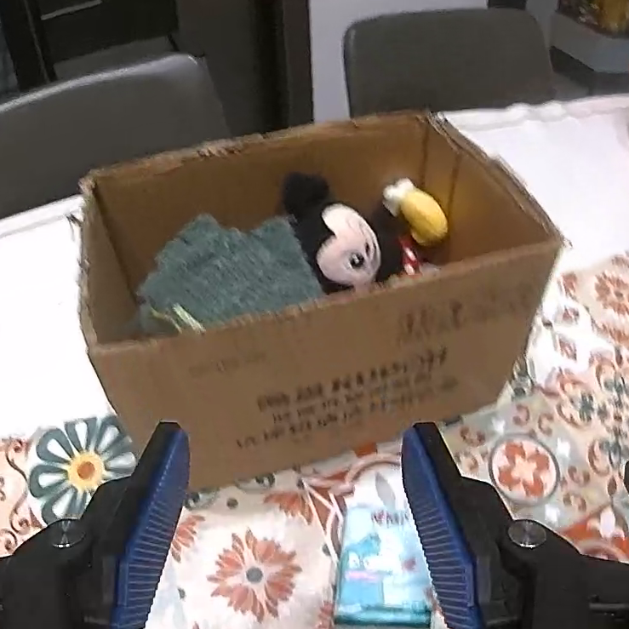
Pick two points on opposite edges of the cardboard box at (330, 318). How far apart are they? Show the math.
Physical size ≈ 19.9 cm
Opposite edges: (284, 132), (362, 444)
Size in pixels = √((362 − 284)² + (444 − 132)²) = 322 px
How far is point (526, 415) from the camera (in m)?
0.339
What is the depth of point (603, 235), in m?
0.467
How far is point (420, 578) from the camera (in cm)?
24.6
